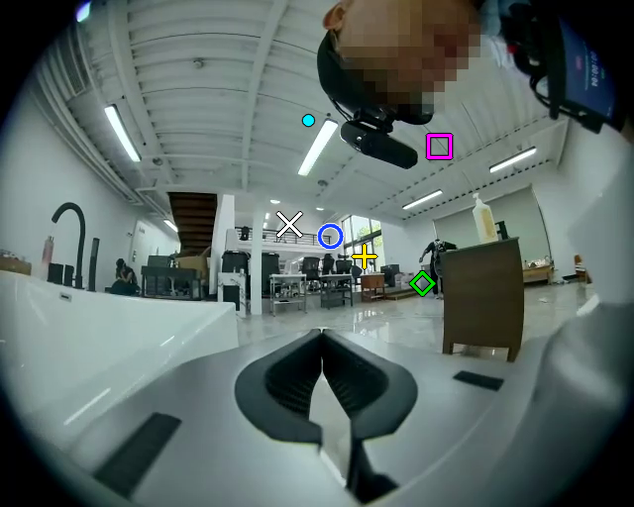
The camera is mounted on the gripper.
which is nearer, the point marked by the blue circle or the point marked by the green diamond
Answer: the point marked by the green diamond
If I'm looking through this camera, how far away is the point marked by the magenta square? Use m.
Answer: 2.01 m
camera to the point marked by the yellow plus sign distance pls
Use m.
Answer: 5.65 m
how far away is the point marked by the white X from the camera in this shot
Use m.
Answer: 5.90 m
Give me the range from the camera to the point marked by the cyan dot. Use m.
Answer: 1.80 m
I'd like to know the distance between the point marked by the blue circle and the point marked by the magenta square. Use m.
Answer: 5.01 m
